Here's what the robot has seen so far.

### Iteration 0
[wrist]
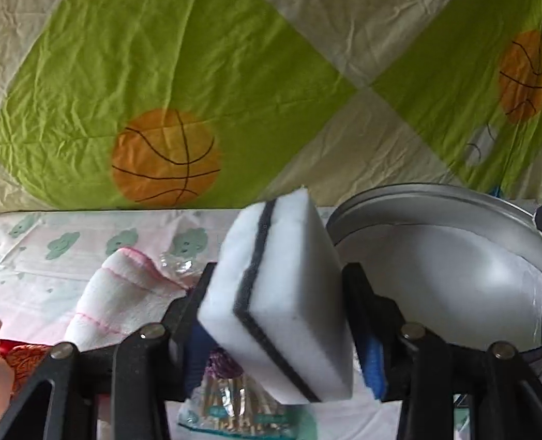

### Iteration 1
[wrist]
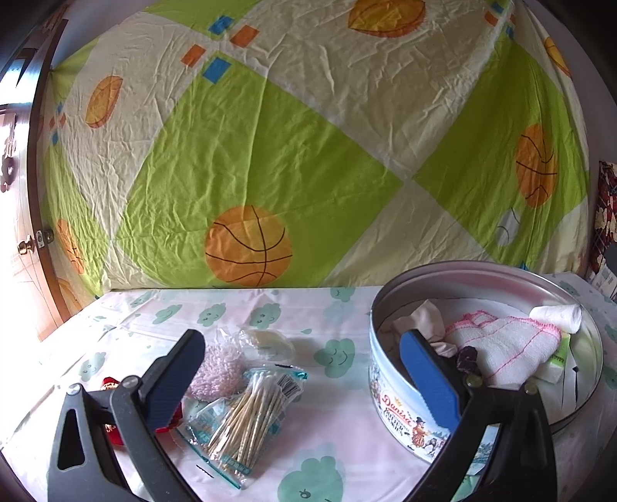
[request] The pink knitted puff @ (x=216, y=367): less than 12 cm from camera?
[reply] no
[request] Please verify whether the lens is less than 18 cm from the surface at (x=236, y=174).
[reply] no
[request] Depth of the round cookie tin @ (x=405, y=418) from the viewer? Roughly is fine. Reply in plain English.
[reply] It's 12 cm away.
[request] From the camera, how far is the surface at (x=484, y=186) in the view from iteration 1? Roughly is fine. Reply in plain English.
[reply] Its depth is about 29 cm.
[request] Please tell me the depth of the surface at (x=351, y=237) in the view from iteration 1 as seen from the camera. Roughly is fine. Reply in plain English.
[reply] The depth is 35 cm.
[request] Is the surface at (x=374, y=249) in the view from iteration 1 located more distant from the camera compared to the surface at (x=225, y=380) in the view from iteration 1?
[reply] yes
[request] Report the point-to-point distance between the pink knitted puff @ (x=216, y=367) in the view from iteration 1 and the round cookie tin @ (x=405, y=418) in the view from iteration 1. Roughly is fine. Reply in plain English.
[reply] Around 17 cm, point to point.
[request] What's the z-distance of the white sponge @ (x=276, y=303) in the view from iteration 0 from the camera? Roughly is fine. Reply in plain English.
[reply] Its depth is about 7 cm.
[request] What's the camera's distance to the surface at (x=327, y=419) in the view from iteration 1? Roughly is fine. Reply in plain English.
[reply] Approximately 17 cm.
